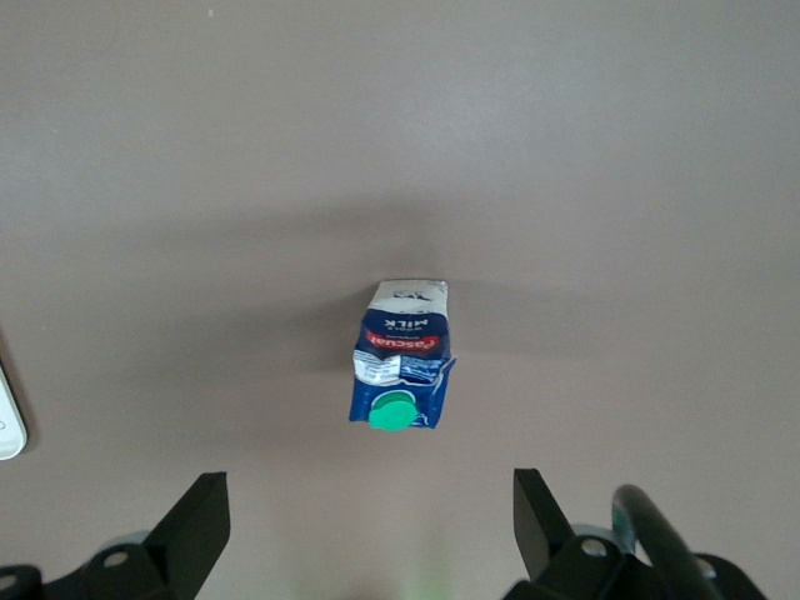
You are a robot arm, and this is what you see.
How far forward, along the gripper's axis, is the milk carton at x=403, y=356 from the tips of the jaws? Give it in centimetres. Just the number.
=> 18.2
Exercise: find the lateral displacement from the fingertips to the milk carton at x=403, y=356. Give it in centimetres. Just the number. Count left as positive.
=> -1.3
